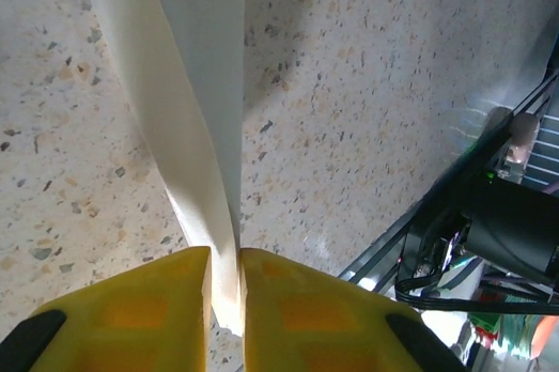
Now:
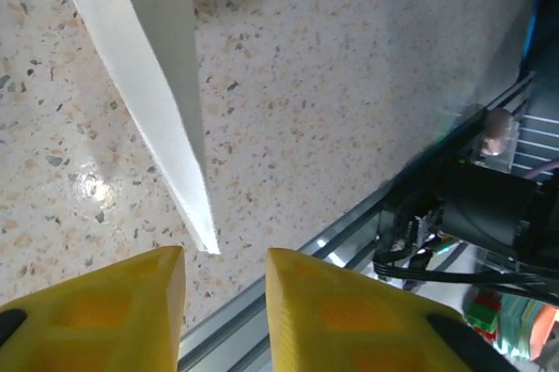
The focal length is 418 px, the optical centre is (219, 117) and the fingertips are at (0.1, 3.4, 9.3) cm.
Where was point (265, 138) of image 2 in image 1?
[298, 181]
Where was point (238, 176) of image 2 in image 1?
[266, 229]
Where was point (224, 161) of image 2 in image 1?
[251, 215]
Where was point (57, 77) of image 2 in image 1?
[43, 148]
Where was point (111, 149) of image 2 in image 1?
[116, 225]
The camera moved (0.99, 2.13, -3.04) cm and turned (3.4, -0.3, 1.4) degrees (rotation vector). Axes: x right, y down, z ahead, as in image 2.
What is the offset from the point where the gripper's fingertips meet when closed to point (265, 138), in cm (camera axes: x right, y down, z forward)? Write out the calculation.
In image 1: (298, 181)
Lens distortion: small
With the camera's turn undone = (298, 181) rotated by (-3.4, 0.3, -1.4) degrees = (303, 205)
Parallax in y = 205 - 138 = 67 px
Pixels from centre = 205 - 117 = 88 px
Depth = (focal length * move down - pixels from centre * move ahead) / parallax = (418 * 2.13 - 88 * (-3.04)) / 67 = (890.34 - (-267.52)) / 67 = 1157.86 / 67 = 17.3 cm
Right of the camera = (x - centre x) * depth / focal length = (265 - 219) * 17.3 / 418 = 1.9 cm
Down from the camera = (y - centre y) * depth / focal length = (138 - 117) * 17.3 / 418 = 0.9 cm
From the fingertips = (right, down, depth) - fingertips = (1.9, 0.9, 17.3) - (0.1, 3.4, 9.3) = (1.8, -2.5, 8.0) cm
Would the fingertips close on that exact spot? no
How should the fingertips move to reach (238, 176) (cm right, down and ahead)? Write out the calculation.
In image 1: (266, 229)
Lens distortion: small
With the camera's turn undone = (266, 229) rotated by (-3.4, 0.3, -1.4) degrees = (272, 255)
Parallax in y = 255 - 176 = 79 px
Pixels from centre = 255 - 117 = 138 px
Depth = (focal length * move down - pixels from centre * move ahead) / parallax = (418 * 2.13 - 138 * (-3.04)) / 79 = (890.34 - (-419.52)) / 79 = 1309.86 / 79 = 16.6 cm
Right of the camera = (x - centre x) * depth / focal length = (238 - 219) * 16.6 / 418 = 0.8 cm
Down from the camera = (y - centre y) * depth / focal length = (176 - 117) * 16.6 / 418 = 2.3 cm
From the fingertips = (right, down, depth) - fingertips = (0.8, 2.3, 16.6) - (0.1, 3.4, 9.3) = (0.7, -1.1, 7.3) cm
Would the fingertips close on that exact spot? no
